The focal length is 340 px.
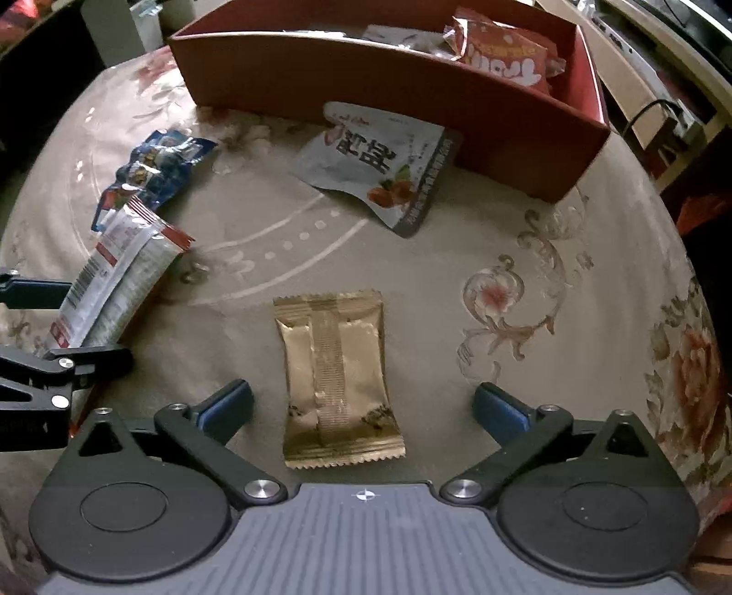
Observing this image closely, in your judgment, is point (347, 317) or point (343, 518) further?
point (347, 317)

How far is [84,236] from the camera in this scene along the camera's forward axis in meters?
0.17

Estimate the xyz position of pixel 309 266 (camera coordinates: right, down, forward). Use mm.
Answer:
(-28, -21, 165)

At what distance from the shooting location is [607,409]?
0.14 metres

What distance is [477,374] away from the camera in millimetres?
148

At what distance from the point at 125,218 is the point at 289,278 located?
103mm

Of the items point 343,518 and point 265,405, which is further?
point 265,405

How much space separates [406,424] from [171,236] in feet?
0.48

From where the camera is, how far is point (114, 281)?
14.3 centimetres

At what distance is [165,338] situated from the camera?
15.2cm

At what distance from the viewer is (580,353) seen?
151mm

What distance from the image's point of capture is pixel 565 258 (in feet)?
0.55

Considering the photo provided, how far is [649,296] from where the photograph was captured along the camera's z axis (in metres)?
0.16

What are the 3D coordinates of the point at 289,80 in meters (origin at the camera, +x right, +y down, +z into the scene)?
(-0.046, -0.136, 0.168)

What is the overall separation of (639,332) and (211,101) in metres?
0.33

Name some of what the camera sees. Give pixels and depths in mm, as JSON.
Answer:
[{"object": "gold packet", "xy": [336, 371], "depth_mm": 145}, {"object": "long packet", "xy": [119, 279], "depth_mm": 143}]

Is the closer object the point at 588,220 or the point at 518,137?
the point at 518,137

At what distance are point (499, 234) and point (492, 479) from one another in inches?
5.64
